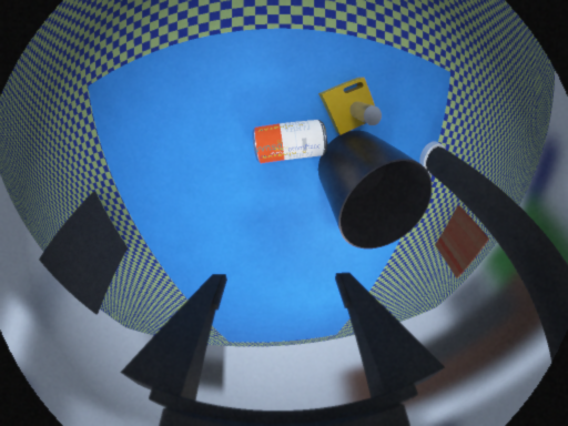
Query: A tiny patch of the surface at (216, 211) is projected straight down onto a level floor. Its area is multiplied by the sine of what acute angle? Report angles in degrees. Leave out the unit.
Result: 90
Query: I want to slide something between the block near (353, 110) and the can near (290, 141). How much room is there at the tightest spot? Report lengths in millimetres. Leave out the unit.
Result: 22
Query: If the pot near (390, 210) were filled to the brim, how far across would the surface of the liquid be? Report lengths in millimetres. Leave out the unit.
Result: 173
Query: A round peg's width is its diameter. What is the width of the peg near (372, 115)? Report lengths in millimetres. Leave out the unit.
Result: 33
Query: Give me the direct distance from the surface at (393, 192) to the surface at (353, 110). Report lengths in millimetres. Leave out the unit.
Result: 199
